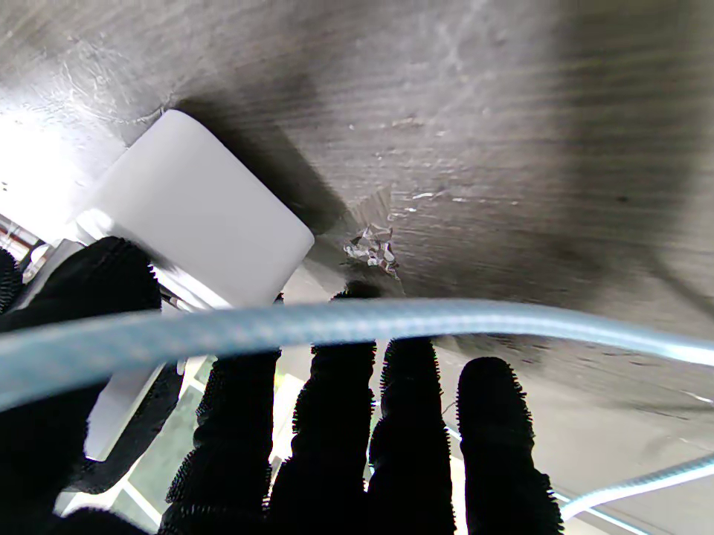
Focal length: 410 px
The range offset of the point at (79, 135) beyond the strip @ (194, 223) is 58 mm.
The range offset of the point at (209, 142) beyond the point at (692, 128) is 39 mm.
The range offset of the point at (585, 374) beyond the point at (271, 131) is 29 mm.
The range offset of the point at (541, 362) beyond the point at (220, 42) is 50 mm.
